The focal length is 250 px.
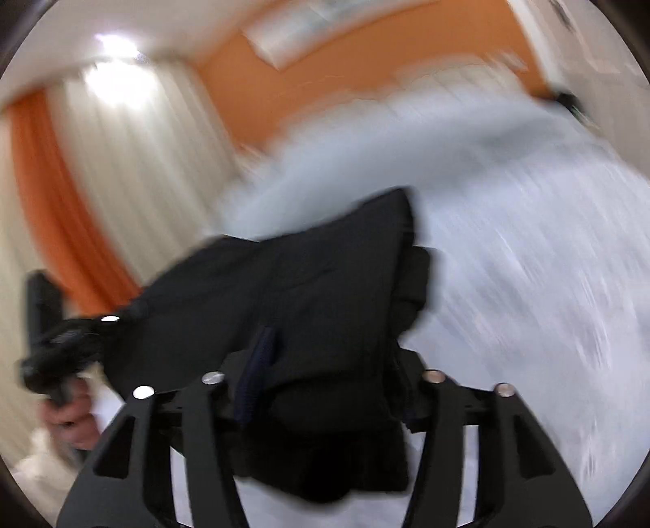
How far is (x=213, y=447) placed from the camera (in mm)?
46

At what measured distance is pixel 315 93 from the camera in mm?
1527

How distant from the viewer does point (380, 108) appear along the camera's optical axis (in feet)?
4.16

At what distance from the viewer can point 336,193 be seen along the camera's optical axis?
709 millimetres

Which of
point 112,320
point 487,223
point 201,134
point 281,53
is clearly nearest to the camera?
point 112,320

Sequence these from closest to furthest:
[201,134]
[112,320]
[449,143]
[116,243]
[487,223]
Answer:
[112,320] → [487,223] → [449,143] → [116,243] → [201,134]

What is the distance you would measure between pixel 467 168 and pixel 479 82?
38.09 inches

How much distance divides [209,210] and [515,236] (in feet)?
6.45

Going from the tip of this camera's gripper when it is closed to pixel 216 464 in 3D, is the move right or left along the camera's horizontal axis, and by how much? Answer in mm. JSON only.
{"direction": "left", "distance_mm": 26}

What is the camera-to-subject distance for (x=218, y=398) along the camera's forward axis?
0.07 meters

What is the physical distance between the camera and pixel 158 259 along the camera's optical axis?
4.580 ft

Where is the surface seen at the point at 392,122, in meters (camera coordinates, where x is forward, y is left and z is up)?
(0.619, -0.200, 0.406)

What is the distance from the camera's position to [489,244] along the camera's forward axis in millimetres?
372

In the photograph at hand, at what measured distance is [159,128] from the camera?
4.711ft

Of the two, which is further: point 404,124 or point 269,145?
point 269,145

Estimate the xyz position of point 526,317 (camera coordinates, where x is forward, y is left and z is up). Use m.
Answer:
(0.231, -0.254, -0.067)

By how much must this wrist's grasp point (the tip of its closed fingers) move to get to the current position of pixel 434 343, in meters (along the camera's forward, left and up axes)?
(0.152, -0.139, -0.064)

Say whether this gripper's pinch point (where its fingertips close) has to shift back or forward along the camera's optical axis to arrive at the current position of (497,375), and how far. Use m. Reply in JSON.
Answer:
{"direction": "forward", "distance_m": 0.072}

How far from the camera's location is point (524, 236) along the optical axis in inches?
13.24

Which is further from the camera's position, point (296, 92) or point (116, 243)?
point (296, 92)

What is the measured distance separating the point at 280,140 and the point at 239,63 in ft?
3.04

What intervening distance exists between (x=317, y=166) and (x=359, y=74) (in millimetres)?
1222

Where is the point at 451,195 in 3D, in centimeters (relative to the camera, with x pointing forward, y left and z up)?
(59.0, -34.5, 18.4)

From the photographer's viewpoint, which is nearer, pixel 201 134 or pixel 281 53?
pixel 281 53

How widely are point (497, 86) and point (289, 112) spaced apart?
4.925 feet

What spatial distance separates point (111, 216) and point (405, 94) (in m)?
1.94

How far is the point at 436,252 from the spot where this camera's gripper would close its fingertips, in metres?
0.37
